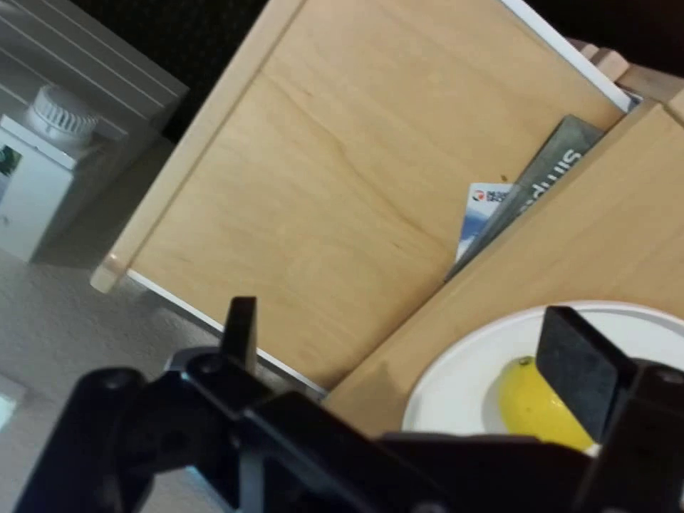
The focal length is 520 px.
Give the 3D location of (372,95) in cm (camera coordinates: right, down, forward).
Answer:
(2.1, -11.6, 37.8)

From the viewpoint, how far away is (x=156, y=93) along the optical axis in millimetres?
789

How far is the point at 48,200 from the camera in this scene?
51.6 cm

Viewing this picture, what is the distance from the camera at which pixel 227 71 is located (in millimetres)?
367

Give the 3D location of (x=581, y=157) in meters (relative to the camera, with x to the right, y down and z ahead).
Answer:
(0.171, -0.071, 0.387)

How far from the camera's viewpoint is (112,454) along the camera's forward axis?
0.275 ft

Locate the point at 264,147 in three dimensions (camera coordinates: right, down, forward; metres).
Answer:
(-0.060, -0.084, 0.399)

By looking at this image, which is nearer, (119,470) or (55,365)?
(119,470)

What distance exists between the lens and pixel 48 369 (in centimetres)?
48.2

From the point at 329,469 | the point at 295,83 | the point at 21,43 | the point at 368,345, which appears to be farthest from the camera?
the point at 21,43

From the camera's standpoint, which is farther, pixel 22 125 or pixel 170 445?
pixel 22 125

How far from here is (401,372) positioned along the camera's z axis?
450 mm

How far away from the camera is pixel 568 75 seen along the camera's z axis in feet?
1.203

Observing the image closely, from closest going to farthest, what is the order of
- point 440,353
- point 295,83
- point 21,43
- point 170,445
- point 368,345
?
point 170,445
point 295,83
point 440,353
point 368,345
point 21,43

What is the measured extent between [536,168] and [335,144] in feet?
0.486

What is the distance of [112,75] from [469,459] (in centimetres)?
78.8

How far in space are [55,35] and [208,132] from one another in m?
0.493

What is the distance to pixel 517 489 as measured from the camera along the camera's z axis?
0.086 meters

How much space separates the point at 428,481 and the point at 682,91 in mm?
349

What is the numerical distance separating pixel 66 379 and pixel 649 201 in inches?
20.16

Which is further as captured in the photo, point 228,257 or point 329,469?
point 228,257

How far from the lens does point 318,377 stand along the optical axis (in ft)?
1.650

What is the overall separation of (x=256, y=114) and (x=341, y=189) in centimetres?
8.7
